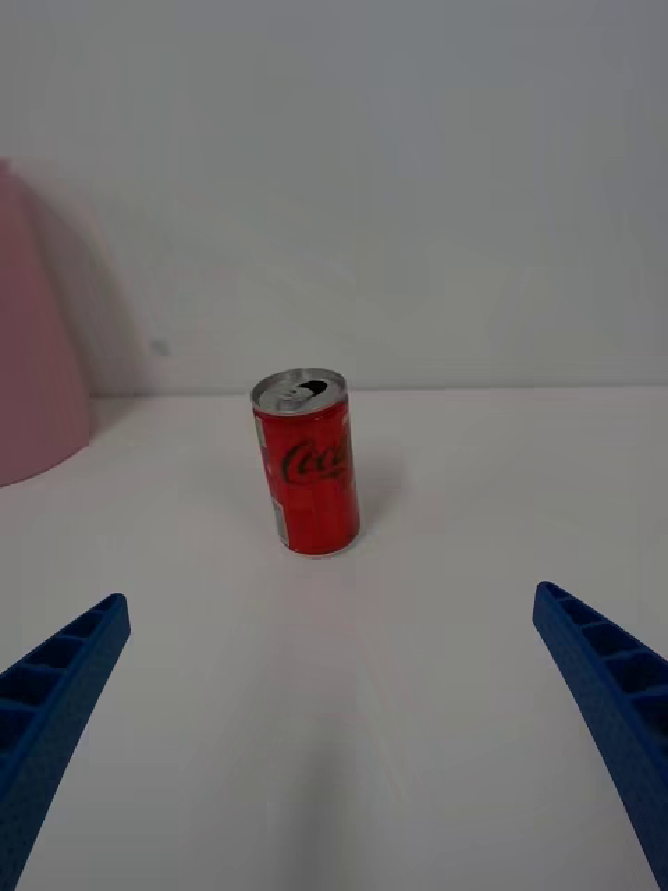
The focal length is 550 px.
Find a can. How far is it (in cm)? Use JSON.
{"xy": [309, 465], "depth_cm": 29.5}
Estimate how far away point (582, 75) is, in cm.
37.2
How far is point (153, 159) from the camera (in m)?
0.44
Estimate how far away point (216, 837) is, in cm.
21.0
